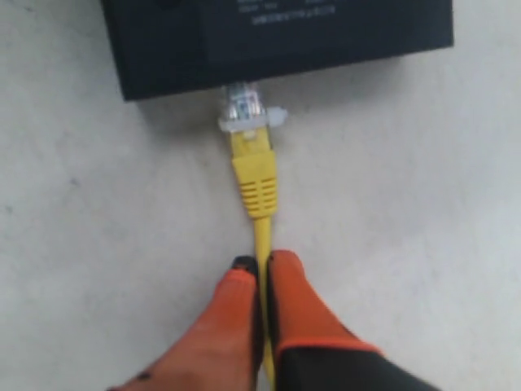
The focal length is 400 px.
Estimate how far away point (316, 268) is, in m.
0.132
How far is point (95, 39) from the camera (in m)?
0.104
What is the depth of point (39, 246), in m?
0.112
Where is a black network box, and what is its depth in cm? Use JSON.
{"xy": [174, 46], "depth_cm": 8.7}
